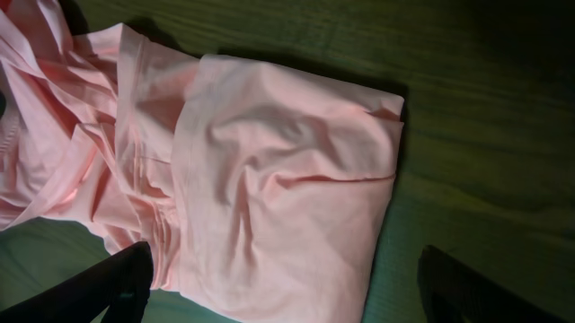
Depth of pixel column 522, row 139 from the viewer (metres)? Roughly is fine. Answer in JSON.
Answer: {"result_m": 0.19}
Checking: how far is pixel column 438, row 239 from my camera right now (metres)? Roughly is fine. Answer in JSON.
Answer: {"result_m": 0.21}
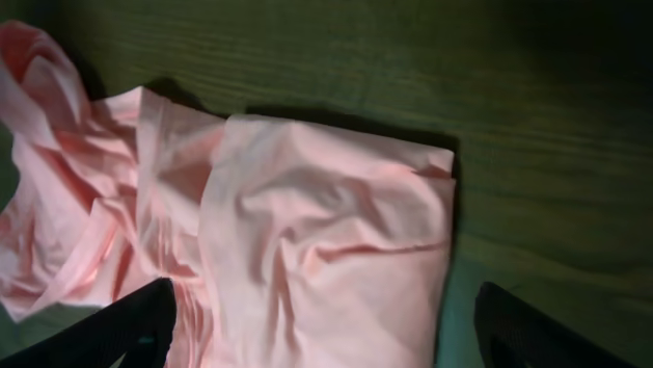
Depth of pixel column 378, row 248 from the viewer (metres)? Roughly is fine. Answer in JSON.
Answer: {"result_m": 0.20}
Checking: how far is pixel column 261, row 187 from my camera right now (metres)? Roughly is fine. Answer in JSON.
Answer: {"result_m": 0.22}
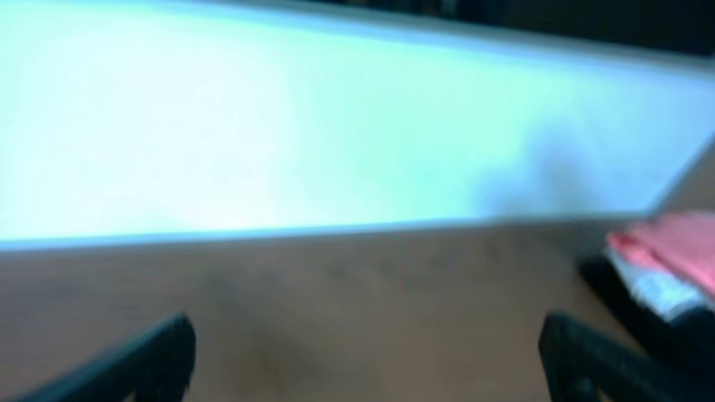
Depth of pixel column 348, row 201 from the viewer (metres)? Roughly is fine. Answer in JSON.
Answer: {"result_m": 0.68}
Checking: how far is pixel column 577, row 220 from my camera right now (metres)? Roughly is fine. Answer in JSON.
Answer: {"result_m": 0.89}
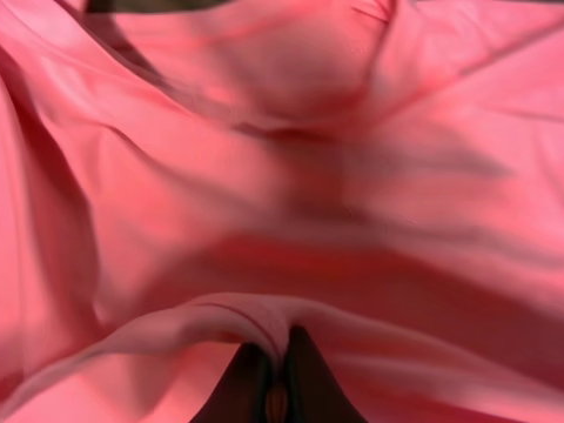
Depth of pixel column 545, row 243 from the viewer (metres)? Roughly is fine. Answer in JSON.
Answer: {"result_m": 0.21}
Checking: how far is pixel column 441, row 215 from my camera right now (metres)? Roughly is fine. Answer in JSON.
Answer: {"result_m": 0.20}
